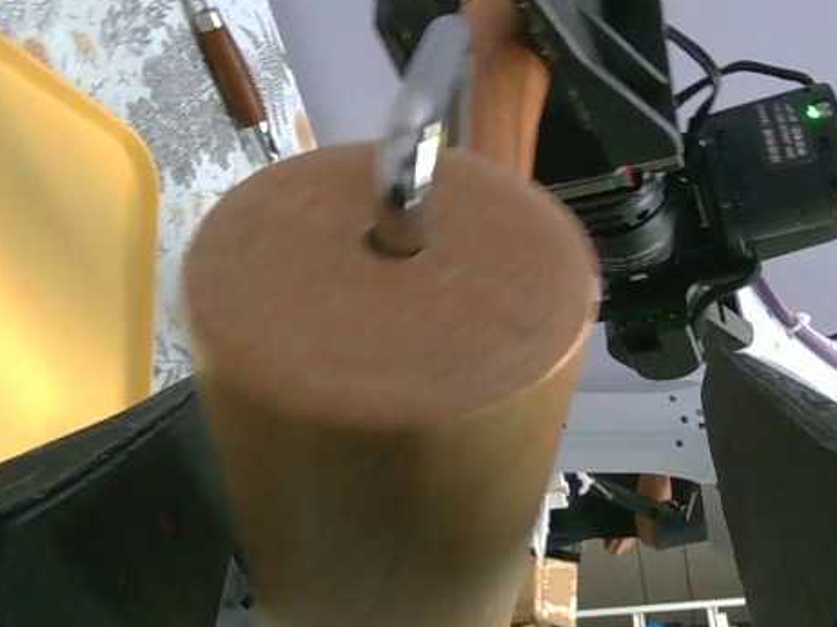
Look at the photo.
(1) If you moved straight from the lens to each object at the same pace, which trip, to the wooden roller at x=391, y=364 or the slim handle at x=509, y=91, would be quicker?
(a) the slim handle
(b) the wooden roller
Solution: (b) the wooden roller
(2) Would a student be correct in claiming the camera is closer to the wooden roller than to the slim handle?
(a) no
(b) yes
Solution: (b) yes
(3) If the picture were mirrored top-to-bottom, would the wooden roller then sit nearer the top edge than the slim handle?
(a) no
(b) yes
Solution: (b) yes
